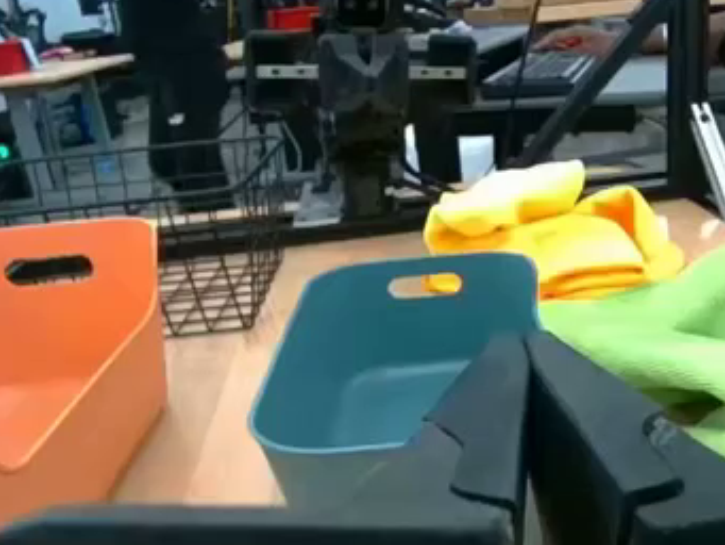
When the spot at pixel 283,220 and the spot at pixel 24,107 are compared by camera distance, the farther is the spot at pixel 24,107.
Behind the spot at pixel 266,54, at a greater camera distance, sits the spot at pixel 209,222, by 25.1 centimeters.
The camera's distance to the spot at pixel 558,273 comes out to 55.2 centimeters.
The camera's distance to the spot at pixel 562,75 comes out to 115.4 centimeters.
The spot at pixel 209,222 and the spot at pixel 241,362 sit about 31.3 centimeters from each other.
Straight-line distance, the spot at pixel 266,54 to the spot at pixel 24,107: 485.5 centimeters.
